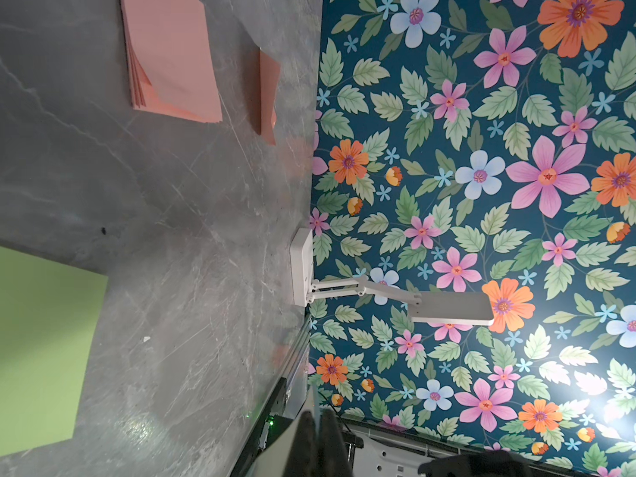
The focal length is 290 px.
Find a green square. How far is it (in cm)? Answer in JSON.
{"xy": [10, 306], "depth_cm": 12.0}
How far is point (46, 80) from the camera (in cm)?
12.4
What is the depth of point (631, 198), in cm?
53.4
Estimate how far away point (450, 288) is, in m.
0.67
